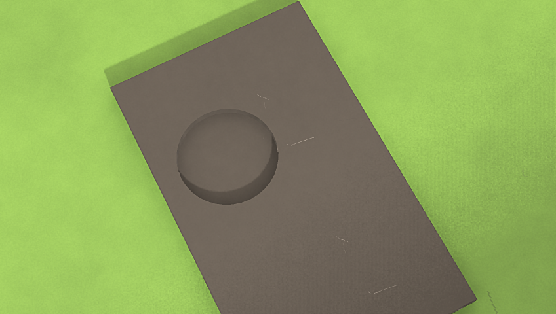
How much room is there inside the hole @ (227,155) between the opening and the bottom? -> 0.005 m
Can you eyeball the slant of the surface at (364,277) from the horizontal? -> 0°
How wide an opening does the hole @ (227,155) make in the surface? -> 0.049 m
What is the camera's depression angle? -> 71°
